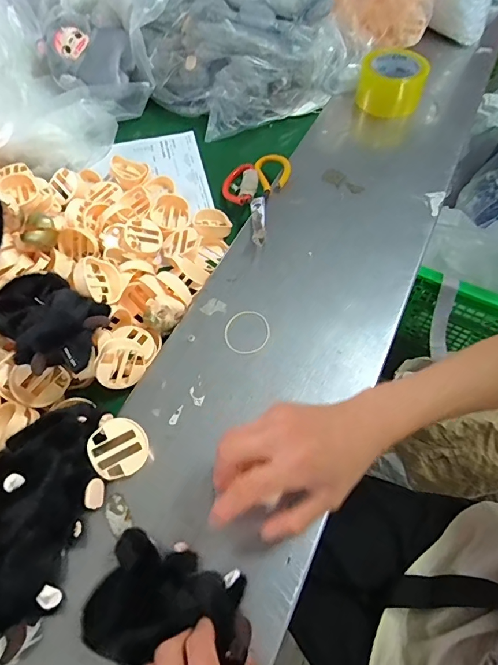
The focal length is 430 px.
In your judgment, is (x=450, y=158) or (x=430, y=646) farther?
(x=450, y=158)

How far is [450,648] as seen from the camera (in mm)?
413

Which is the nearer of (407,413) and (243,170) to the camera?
(407,413)

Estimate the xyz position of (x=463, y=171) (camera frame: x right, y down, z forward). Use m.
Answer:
(0.617, -0.464, 1.230)

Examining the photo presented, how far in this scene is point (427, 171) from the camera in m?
0.648

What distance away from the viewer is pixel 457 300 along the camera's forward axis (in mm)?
788

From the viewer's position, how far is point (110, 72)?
2.371 feet

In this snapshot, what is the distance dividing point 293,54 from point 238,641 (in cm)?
80.7

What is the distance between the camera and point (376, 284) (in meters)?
0.549

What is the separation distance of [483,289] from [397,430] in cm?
50.6

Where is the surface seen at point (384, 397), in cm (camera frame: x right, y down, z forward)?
(11.8, 5.7, 37.2)

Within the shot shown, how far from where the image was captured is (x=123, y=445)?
41.6 centimetres

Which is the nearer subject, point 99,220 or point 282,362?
point 282,362

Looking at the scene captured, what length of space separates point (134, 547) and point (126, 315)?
0.268m

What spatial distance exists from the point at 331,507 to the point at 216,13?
2.480 feet

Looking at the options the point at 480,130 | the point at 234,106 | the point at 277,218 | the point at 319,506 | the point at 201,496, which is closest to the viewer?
the point at 319,506

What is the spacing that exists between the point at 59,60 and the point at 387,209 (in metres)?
0.614

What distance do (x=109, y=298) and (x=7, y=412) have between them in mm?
163

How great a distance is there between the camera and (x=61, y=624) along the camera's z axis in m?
0.366

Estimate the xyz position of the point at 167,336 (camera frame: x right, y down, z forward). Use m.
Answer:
(-0.101, 0.005, 0.531)

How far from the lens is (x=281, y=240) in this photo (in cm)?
56.6

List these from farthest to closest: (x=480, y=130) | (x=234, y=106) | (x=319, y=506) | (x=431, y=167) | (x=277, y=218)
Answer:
(x=480, y=130)
(x=234, y=106)
(x=431, y=167)
(x=277, y=218)
(x=319, y=506)

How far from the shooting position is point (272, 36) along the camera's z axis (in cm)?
70.1
